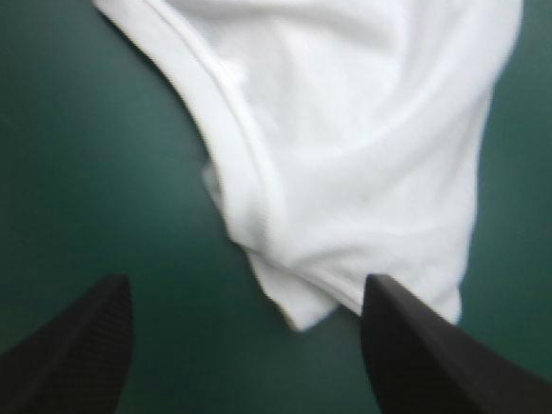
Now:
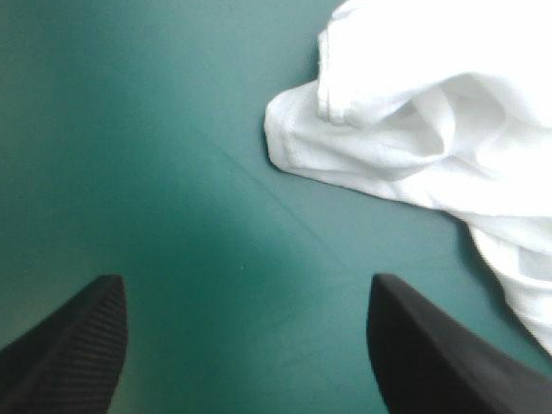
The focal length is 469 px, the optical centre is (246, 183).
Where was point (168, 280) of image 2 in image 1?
out of view
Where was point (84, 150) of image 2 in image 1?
out of view
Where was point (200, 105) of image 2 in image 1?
out of view
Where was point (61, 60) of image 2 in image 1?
out of view
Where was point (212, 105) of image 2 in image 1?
out of view
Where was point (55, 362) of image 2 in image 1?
on the gripper
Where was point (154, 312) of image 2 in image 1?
out of view
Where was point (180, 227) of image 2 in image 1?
out of view
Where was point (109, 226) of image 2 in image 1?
out of view
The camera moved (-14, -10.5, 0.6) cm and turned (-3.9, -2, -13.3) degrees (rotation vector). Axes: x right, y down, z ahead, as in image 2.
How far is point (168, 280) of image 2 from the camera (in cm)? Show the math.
In image 1: out of view, so can't triangulate
Depth ~ 22.5 cm
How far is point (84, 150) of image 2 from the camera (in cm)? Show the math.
In image 1: out of view, so can't triangulate
Depth ~ 23.0 cm
